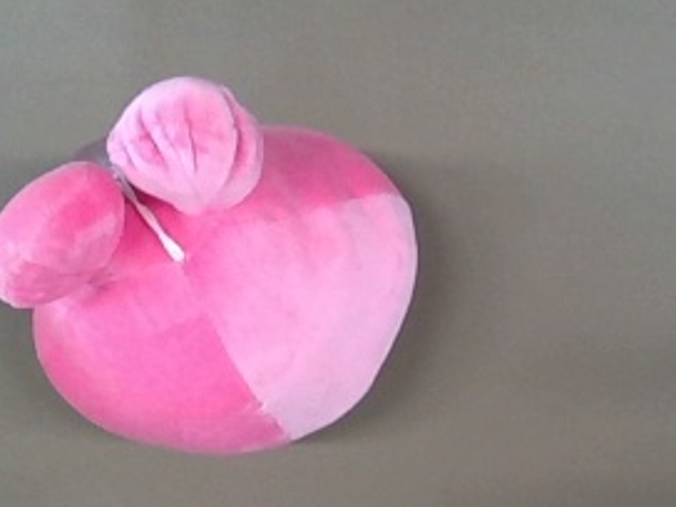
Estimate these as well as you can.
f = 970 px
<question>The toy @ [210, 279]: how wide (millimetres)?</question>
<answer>173 millimetres</answer>
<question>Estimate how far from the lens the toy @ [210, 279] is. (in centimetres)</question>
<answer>37.8 centimetres</answer>
